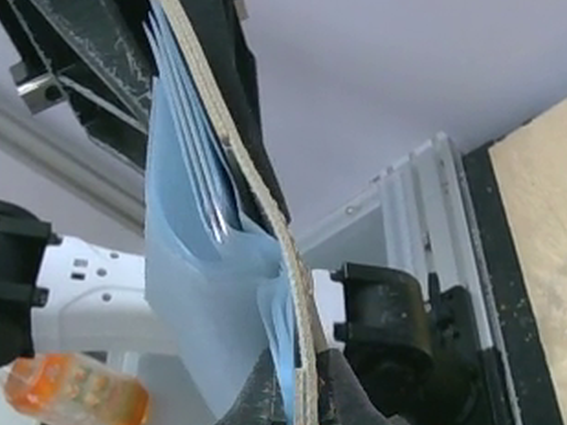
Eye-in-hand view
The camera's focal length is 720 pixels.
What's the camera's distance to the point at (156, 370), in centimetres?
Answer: It's 91.0 cm away.
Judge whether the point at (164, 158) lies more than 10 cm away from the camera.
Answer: Yes.
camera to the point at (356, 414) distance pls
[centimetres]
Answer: Depth: 10.0 cm.
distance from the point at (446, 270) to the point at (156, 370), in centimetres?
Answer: About 43.3 cm, straight-line.
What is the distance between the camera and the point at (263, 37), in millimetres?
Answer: Somewhere near 674 mm.
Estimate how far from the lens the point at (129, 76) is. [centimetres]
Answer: I'd say 19.1 cm.
